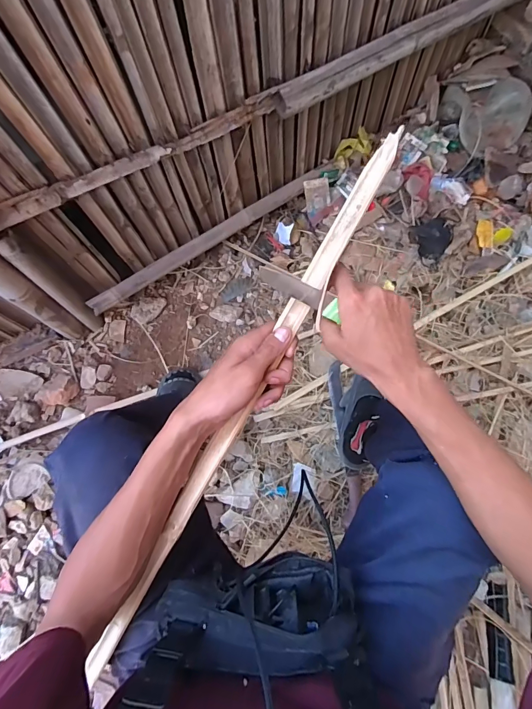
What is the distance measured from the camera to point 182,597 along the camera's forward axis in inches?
17.18

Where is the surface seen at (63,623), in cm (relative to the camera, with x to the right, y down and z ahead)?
(-20.1, 26.9, 37.3)

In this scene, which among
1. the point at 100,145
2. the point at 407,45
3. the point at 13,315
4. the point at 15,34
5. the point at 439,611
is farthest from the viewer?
the point at 13,315

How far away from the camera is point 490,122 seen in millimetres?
1137

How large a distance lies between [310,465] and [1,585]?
0.855 metres

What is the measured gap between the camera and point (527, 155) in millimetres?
1157

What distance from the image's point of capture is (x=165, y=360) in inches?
43.20

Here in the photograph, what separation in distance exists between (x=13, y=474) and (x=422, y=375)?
3.639 ft

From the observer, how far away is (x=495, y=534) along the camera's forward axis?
1.208ft

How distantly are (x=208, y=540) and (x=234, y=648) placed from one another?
165 millimetres

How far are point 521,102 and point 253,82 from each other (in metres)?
0.855

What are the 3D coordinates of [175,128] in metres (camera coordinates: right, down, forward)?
(-0.191, -0.478, 0.791)

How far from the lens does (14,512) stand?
98.5 cm

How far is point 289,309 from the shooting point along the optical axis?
0.402m

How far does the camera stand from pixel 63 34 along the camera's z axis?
578 mm

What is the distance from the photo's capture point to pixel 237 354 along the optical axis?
0.387 metres

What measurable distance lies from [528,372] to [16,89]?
1269 millimetres

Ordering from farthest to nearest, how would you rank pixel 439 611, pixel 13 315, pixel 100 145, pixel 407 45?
1. pixel 13 315
2. pixel 407 45
3. pixel 100 145
4. pixel 439 611

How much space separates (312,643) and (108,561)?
0.226m

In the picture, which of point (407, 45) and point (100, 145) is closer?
point (100, 145)

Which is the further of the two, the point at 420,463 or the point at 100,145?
the point at 100,145

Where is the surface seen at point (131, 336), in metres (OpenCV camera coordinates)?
(-0.410, -0.055, 1.137)

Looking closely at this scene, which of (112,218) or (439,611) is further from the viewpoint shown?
(112,218)
